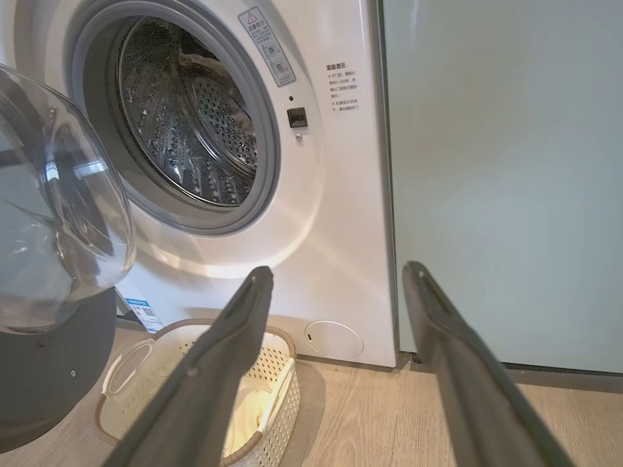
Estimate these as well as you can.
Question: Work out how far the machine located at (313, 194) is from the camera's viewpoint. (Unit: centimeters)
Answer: About 42.7 centimeters

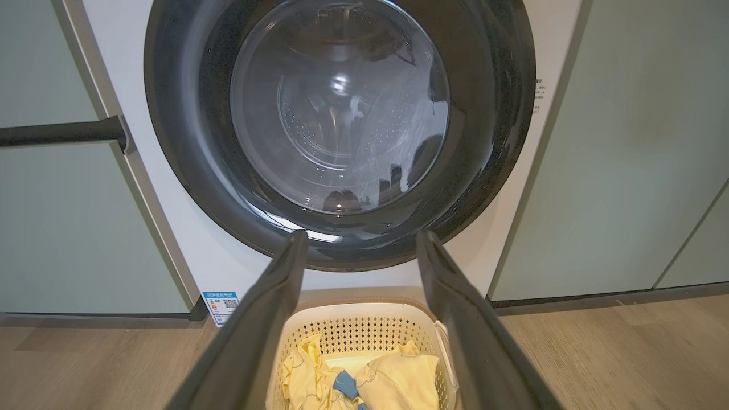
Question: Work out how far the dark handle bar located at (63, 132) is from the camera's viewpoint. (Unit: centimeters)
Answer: About 37.2 centimeters

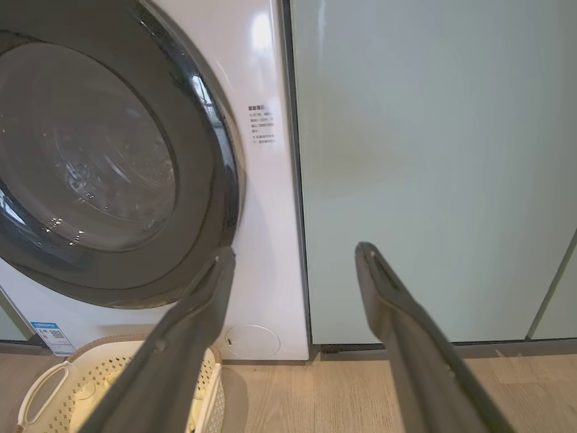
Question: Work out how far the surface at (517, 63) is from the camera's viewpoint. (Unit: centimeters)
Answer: About 31.6 centimeters

